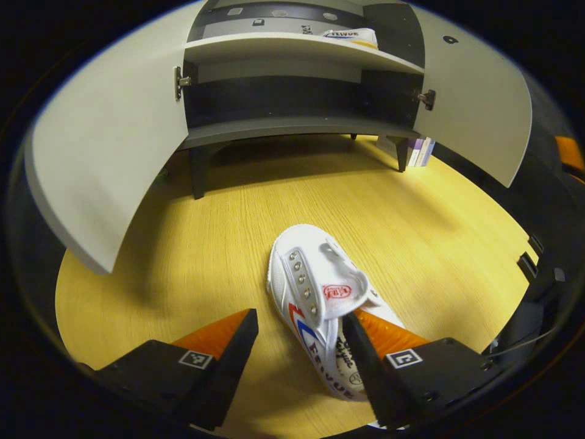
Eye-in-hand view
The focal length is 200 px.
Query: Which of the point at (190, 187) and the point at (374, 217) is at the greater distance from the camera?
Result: the point at (190, 187)
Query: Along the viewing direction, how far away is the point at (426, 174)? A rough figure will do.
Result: ~425 millimetres
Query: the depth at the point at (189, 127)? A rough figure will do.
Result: ~275 millimetres
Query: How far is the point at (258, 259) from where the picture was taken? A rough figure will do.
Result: ~234 millimetres
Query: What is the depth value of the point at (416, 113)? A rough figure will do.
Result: ~305 millimetres
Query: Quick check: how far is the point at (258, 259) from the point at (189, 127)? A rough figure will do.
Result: ~283 millimetres
